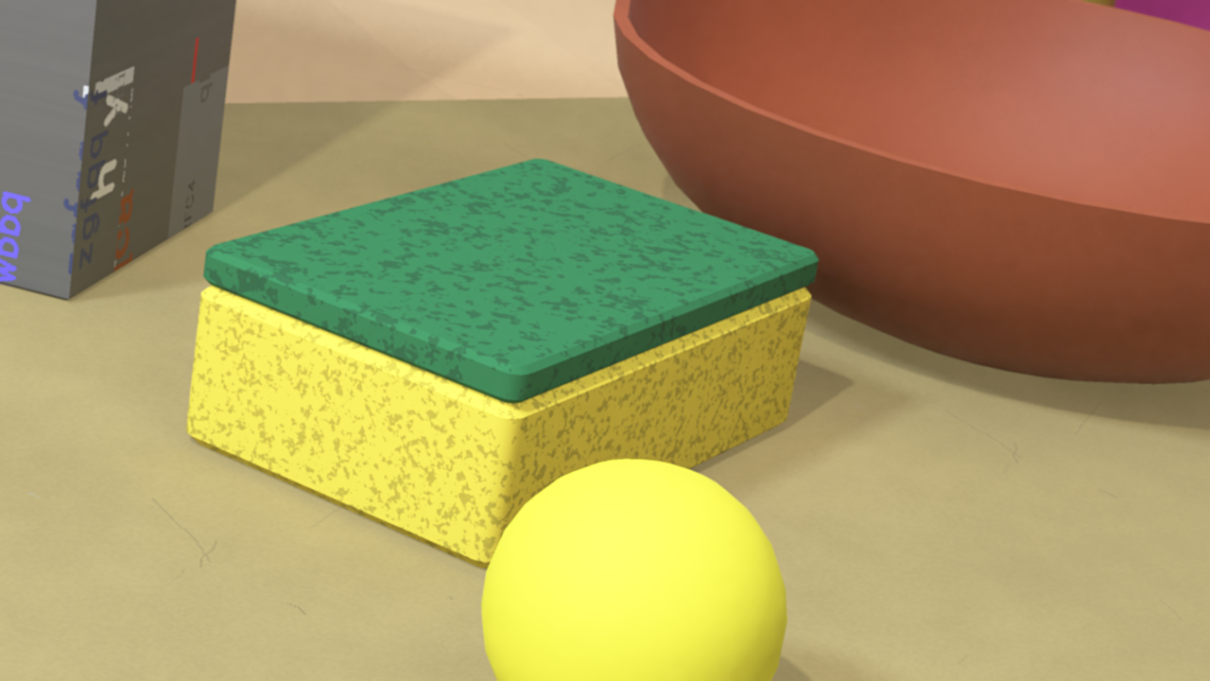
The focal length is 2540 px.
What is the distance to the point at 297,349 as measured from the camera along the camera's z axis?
391mm

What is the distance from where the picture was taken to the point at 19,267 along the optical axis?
1.504ft

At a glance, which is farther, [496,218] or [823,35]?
[823,35]

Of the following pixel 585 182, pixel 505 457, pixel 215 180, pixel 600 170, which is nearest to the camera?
pixel 505 457

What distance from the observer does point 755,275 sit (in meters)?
0.428

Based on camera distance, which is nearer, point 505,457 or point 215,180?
point 505,457

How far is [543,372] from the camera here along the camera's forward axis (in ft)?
1.228

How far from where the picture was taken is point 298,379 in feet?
1.285

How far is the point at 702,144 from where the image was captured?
0.478m

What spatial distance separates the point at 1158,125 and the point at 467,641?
0.980ft

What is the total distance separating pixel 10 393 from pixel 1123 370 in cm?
20.4

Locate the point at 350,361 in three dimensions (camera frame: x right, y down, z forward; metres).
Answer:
(-0.039, 0.003, 0.385)

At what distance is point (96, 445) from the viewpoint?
0.402 meters

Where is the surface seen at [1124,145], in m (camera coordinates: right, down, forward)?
(0.123, -0.046, 0.601)

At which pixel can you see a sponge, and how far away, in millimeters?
(492, 345), 377 millimeters

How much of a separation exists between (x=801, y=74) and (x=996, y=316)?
0.477ft

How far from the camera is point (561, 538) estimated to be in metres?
0.318

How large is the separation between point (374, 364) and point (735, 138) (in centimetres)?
11.1
